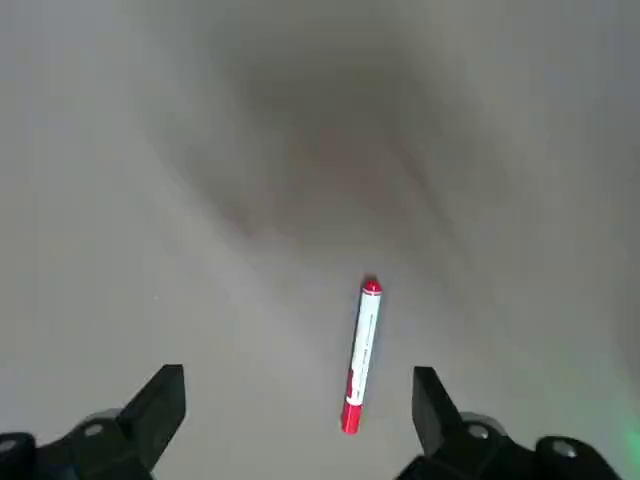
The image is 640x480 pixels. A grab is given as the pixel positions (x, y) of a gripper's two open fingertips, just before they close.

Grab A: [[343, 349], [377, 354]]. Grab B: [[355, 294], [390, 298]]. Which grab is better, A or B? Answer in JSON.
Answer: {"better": "A", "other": "off_balance"}

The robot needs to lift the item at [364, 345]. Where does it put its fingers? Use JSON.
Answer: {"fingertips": [[339, 350], [381, 354]]}

